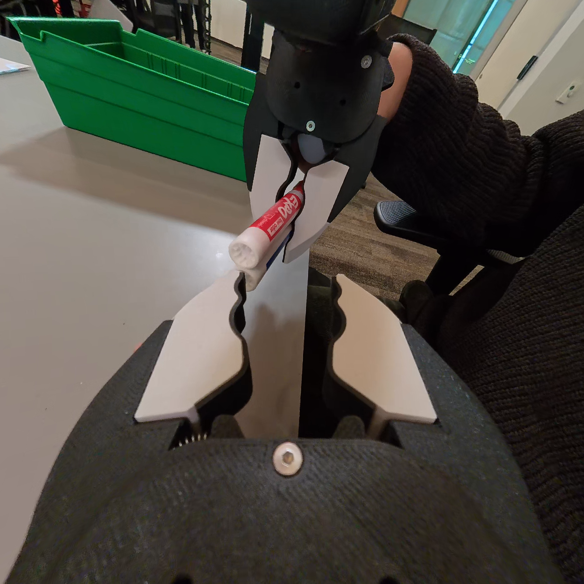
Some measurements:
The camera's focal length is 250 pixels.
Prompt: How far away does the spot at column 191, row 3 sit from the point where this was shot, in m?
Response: Depth: 2.88 m.

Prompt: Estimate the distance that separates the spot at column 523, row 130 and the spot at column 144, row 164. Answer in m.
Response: Roughly 3.16 m.

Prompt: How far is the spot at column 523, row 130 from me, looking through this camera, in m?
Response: That's 2.17 m.

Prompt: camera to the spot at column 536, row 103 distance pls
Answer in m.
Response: Depth: 2.05 m.

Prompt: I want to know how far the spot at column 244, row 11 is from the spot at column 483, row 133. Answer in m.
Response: Roughly 5.91 m in a straight line.

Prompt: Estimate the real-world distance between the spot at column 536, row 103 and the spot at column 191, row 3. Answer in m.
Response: I'd say 3.79 m.

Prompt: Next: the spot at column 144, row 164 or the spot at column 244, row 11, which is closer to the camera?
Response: The spot at column 144, row 164 is closest.

